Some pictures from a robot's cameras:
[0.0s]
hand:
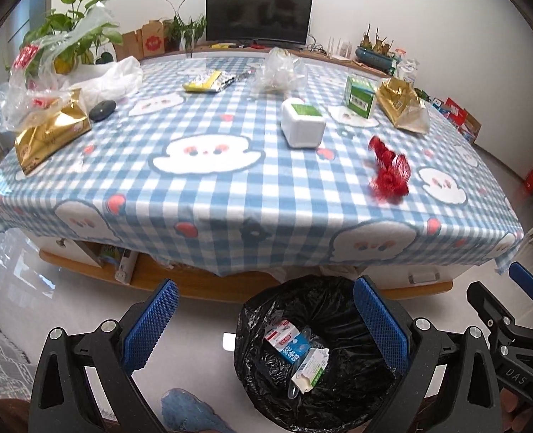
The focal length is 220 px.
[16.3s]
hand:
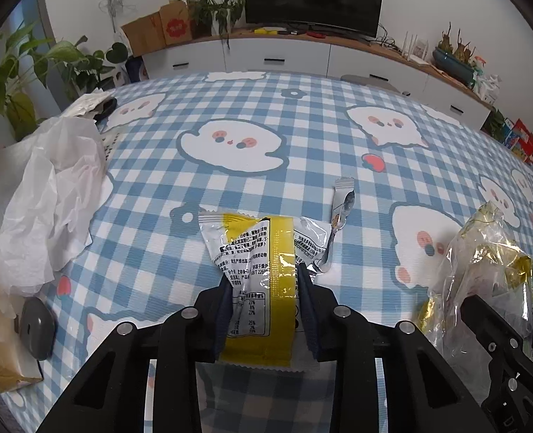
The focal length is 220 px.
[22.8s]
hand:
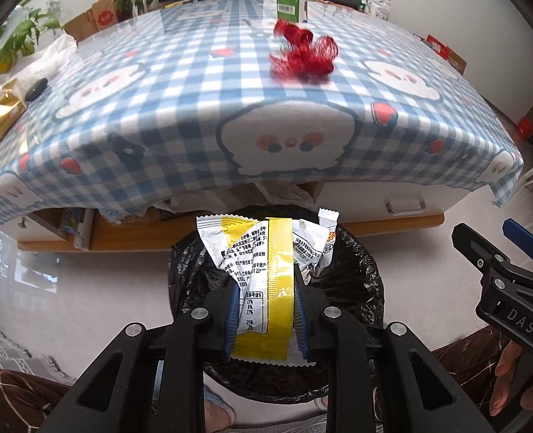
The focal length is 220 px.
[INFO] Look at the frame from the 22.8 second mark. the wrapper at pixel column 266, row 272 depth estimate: 0.101 m
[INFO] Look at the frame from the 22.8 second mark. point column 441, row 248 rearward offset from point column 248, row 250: 0.478 m
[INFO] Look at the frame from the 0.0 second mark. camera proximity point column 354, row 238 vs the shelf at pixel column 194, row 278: point column 354, row 238
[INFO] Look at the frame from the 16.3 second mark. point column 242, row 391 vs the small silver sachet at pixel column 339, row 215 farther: the small silver sachet at pixel column 339, row 215
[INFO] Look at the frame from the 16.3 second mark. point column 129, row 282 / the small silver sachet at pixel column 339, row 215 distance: 0.157 m
